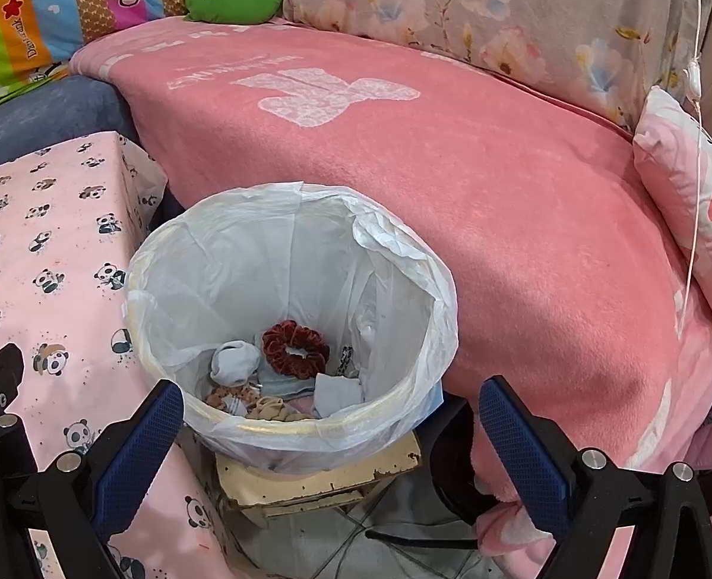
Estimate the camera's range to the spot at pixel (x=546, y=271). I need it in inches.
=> Looks like 11.9 in.
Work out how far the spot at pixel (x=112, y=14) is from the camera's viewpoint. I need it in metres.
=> The spot at pixel (x=112, y=14) sits about 0.717 m away.
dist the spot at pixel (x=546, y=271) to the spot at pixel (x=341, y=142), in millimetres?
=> It comes to 257 mm.
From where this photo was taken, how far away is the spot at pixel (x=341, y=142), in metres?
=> 0.393 m, roughly.
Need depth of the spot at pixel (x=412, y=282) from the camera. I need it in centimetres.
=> The camera is 31.2 cm from the spot at pixel (x=412, y=282).
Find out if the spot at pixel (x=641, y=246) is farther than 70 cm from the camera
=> No
